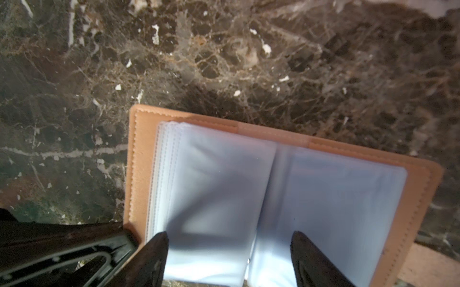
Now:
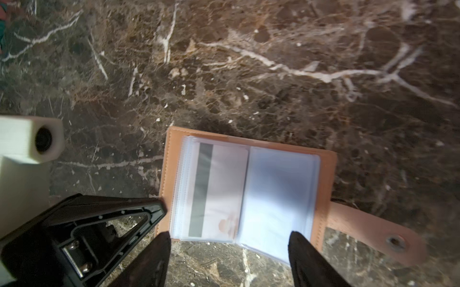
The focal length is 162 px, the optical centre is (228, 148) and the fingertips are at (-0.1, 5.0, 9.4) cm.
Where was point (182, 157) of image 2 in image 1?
[159, 159]
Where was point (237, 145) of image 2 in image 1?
[255, 141]
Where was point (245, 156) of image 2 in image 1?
[270, 160]
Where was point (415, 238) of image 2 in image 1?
out of view
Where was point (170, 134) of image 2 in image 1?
[136, 119]
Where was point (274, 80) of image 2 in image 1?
[324, 15]
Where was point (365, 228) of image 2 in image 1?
out of view
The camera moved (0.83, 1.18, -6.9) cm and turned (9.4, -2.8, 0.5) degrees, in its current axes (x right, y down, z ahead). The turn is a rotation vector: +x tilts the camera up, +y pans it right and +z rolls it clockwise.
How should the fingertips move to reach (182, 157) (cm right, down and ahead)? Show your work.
Same point in image 1: (159, 159)
Lens distortion: small
With the camera's turn undone = (159, 159) rotated by (-9.4, 2.8, -0.5) degrees = (167, 186)
Disparity in y = 186 - 157 = 29 px
Pixels from centre = 186 - 148 = 38 px
Depth = (focal length × move down - pixels from centre × move ahead) / disparity = (162 × 1.18 - 38 × (-6.9)) / 29 = (191.16 - (-262.2)) / 29 = 453.36 / 29 = 15.6 cm
Right of the camera = (x - centre x) × depth / focal length = (182 - 228) × 15.6 / 162 = -4.4 cm
Down from the camera = (y - centre y) × depth / focal length = (157 - 148) × 15.6 / 162 = 0.9 cm
From the fingertips = (right, down, depth) - fingertips = (-4.4, 0.9, 15.6) - (-0.1, 5.0, 9.4) = (-4.3, -4.1, 6.2) cm
Between the fingers? no
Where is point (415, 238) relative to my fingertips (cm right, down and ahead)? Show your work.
Same point in image 1: out of view, so can't triangulate
Depth by eye ≈ 10.4 cm
Right of the camera ≈ 12.1 cm
Down from the camera ≈ 5.4 cm
From the fingertips = (right, down, depth) - fingertips = (12.1, 5.4, 10.4) - (-0.1, 5.0, 9.4) = (12.2, 0.4, 1.0) cm
Between the fingers? no
